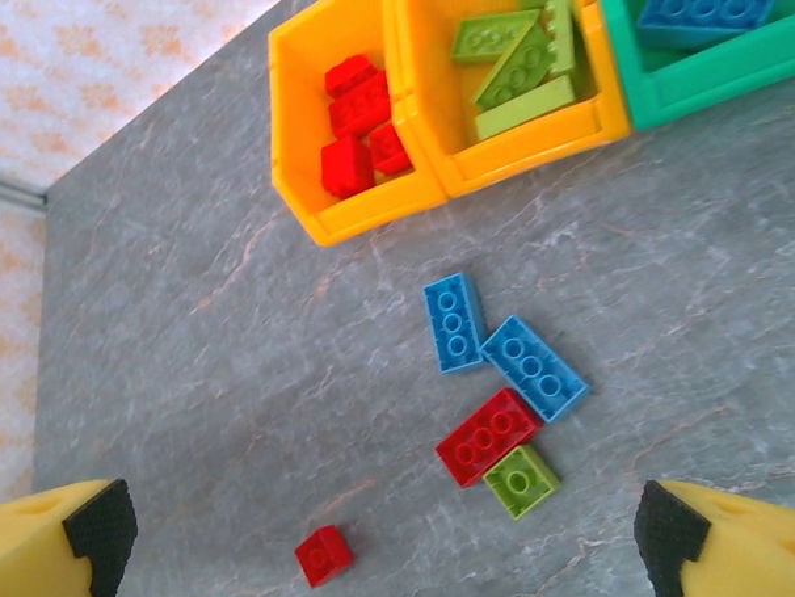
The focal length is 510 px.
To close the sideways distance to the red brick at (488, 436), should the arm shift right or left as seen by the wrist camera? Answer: Right
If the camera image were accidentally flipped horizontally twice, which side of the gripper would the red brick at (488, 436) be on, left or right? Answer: Right
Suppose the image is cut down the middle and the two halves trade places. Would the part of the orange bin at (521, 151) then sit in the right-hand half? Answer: No
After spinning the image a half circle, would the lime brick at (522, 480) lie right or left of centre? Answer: Left
